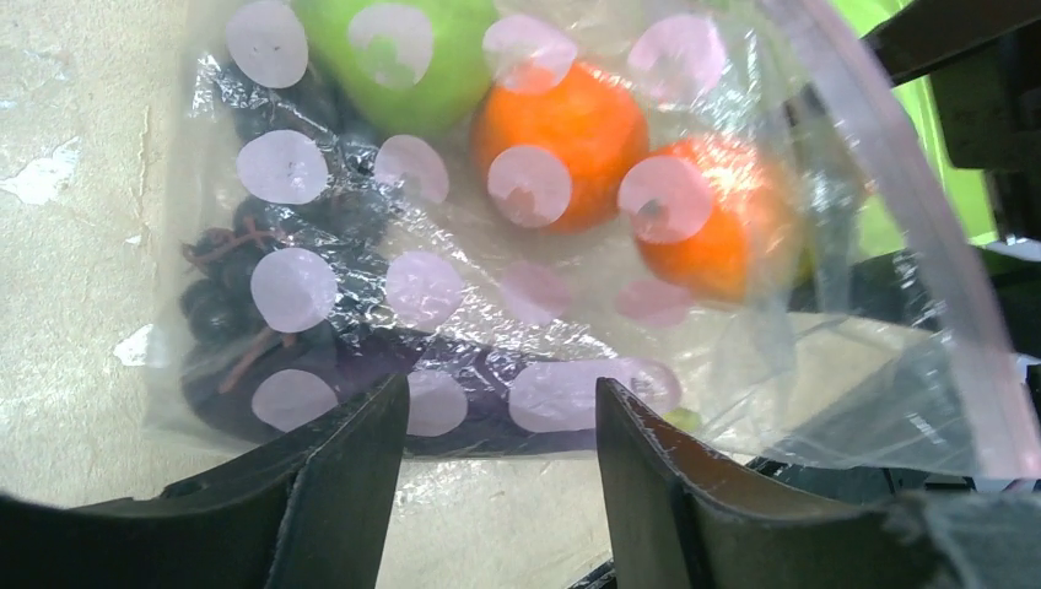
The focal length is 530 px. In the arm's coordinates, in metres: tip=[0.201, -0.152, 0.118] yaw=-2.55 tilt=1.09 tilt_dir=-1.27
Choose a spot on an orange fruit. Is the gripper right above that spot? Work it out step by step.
Orange fruit: at (706, 196)
Spot straight below the gripper: (459, 385)
Error right in the picture ≈ 0.057 m
Error up in the picture ≈ 0.057 m
Picture right, in the arm's axes = (cos(yaw), sin(yaw)) = (cos(-2.55), sin(-2.55)) = (-0.830, -0.558)
Picture up, in the arm's axes = (-sin(yaw), cos(yaw)) = (0.558, -0.830)
Move = error right × picture right + error up × picture up = 0.057 × (-0.830, -0.558) + 0.057 × (0.558, -0.830) = (-0.016, -0.079) m
Goal = tip + move = (0.201, -0.152) + (-0.016, -0.079) = (0.185, -0.231) m
Length of the move = √((-0.016)² + (-0.079)²) = 0.081 m
Lined up (within 0.02 m)? 0.081 ≥ 0.02, so no
